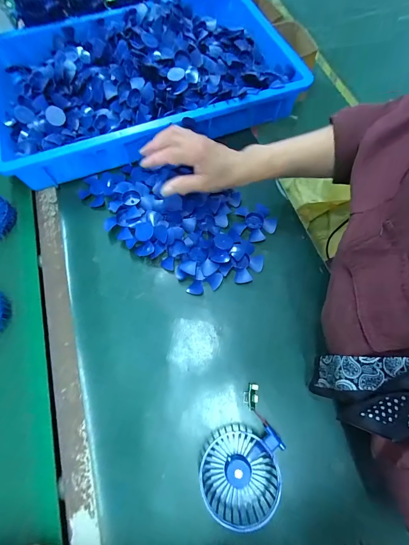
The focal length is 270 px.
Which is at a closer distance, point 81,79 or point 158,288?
point 158,288

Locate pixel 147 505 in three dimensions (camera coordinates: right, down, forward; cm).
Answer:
(-6.8, 27.6, 31.8)

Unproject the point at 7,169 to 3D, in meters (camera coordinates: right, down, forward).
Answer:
(-0.316, -0.166, 0.423)

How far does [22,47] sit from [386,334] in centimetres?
83.0

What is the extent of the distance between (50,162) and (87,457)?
1.442ft

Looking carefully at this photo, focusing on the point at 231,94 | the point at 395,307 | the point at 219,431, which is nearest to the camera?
the point at 395,307

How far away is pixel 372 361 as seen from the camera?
242 millimetres

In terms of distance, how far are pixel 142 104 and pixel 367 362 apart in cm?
51.5

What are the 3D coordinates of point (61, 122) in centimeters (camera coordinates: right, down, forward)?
(-26.2, -27.6, 48.2)

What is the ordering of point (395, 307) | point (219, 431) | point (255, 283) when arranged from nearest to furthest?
point (395, 307)
point (219, 431)
point (255, 283)

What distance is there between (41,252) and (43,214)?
0.245 feet

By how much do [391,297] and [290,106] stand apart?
45.9 centimetres

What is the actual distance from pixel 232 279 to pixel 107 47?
1.801ft

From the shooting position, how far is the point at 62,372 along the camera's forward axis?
0.376 metres

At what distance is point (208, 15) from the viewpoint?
58.3cm

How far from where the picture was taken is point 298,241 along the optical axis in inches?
17.57

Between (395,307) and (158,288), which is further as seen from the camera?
(158,288)

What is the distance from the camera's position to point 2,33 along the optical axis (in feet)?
1.790

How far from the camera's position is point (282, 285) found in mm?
423

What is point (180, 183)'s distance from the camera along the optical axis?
0.366m

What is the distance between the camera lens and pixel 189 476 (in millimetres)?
334

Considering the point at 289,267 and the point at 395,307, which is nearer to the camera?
the point at 395,307

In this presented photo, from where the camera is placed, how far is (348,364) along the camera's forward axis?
10.45 inches
